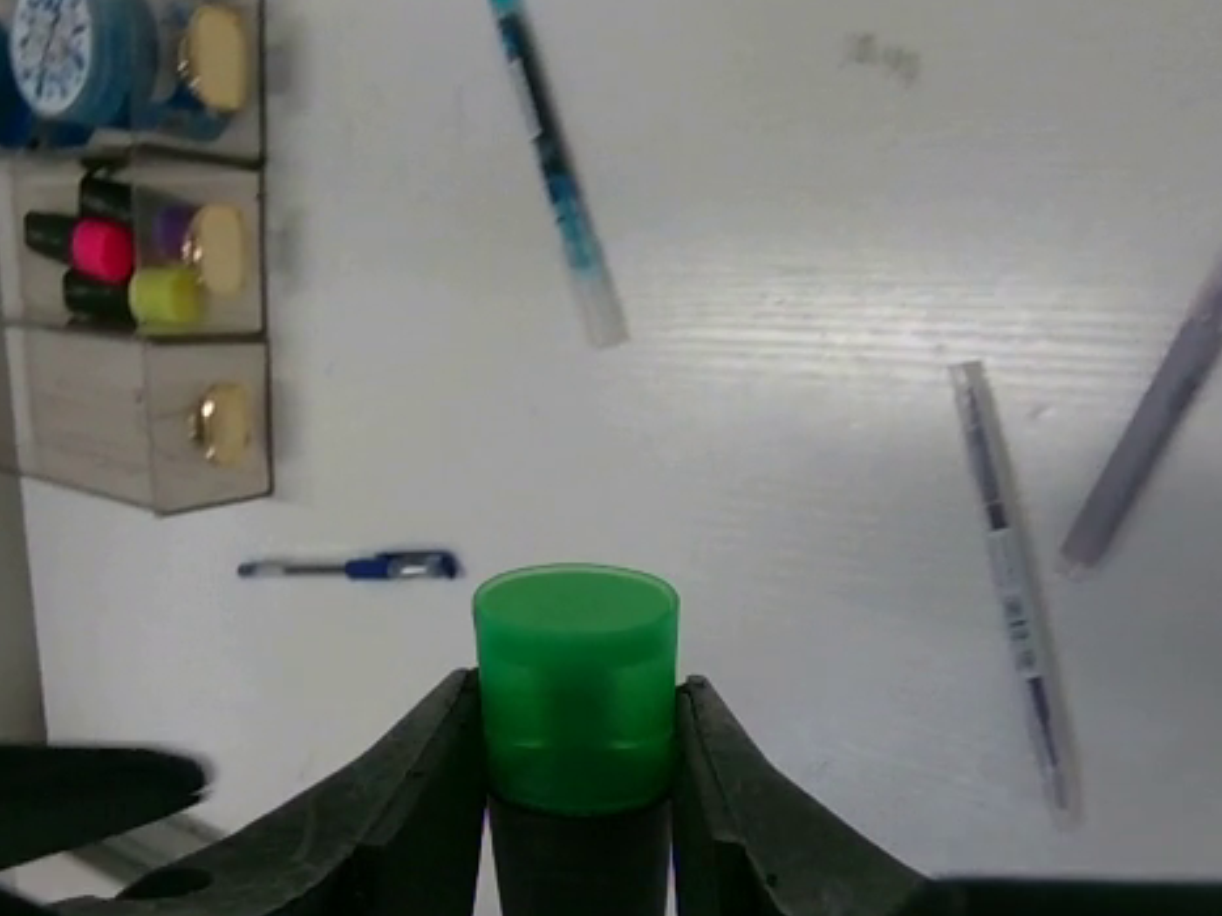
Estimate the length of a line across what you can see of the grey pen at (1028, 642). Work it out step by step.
Actual span ≈ 15.2 cm
Endpoints: (967, 363), (1069, 823)
Apparent span = √((1069 − 967)² + (823 − 363)²) = 471 px
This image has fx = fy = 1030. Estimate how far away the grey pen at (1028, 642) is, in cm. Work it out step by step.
Depth = focal length × actual span / apparent span = 1030 × 15.2 / 471 = 33.2 cm
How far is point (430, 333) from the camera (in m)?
0.441
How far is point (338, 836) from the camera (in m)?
0.087
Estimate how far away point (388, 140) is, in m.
0.435
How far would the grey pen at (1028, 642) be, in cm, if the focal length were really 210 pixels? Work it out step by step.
Depth = focal length × actual span / apparent span = 210 × 15.2 / 471 = 6.8 cm
